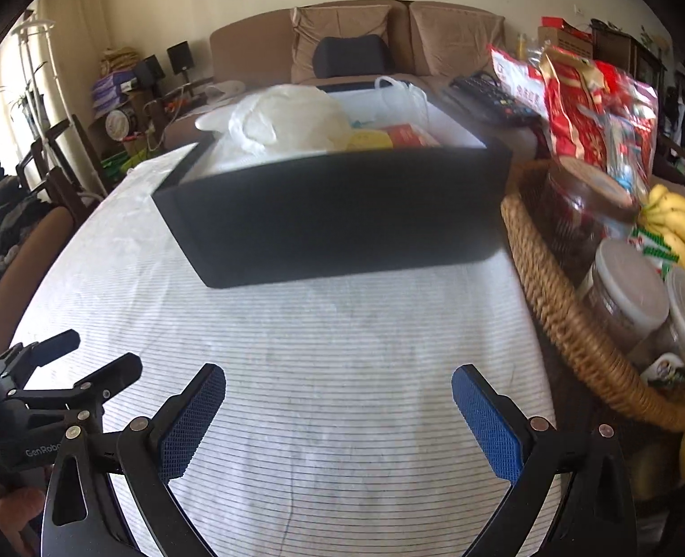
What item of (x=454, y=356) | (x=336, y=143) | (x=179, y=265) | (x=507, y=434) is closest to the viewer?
(x=507, y=434)

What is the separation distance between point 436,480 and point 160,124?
156.2 cm

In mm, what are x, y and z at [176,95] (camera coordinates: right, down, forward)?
(-862, -965, 1015)

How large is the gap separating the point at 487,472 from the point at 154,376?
10.75 inches

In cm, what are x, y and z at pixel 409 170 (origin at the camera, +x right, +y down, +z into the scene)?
(4.5, -7.3, 17.2)

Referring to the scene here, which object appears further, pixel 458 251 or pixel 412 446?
pixel 458 251

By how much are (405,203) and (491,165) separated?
0.238 ft

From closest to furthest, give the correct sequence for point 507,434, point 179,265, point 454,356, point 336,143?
1. point 507,434
2. point 454,356
3. point 336,143
4. point 179,265

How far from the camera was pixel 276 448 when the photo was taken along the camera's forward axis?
156 millimetres

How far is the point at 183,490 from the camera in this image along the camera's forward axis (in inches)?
5.11

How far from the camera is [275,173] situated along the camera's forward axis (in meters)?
0.170

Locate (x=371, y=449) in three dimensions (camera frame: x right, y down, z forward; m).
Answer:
(0.019, 0.108, 0.151)

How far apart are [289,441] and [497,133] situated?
1.196ft

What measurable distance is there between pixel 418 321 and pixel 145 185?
0.646m

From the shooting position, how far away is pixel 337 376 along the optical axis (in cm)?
18.8

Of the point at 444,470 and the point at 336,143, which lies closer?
the point at 444,470

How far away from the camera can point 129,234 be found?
368 millimetres

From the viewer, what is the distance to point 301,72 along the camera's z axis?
3.725 ft

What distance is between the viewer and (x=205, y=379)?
0.302 ft

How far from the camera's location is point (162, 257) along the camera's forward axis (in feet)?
1.009

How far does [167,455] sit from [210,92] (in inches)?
63.54

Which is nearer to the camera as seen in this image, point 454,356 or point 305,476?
point 305,476

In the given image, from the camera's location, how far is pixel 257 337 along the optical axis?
216mm
